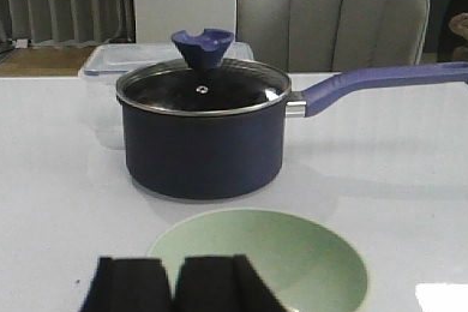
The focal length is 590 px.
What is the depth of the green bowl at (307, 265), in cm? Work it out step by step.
Physical span ≈ 13.2 cm
Edge pixels: (171, 228), (364, 300)
Span in pixels = √((364 - 171)² + (300 - 228)²) = 206 px
Depth = focal length · physical span / span in pixels = 590 · 13.2 / 206 = 37.8 cm
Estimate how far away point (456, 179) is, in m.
0.582
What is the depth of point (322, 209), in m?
0.536
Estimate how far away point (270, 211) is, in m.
0.419
